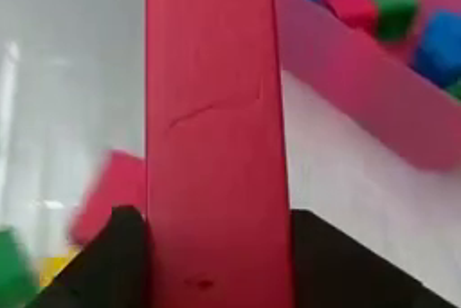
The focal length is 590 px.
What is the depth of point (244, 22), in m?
0.11
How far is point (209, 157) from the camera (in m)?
0.10
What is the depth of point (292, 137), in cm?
37.7
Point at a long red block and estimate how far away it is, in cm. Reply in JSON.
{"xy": [209, 99], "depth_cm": 10.3}
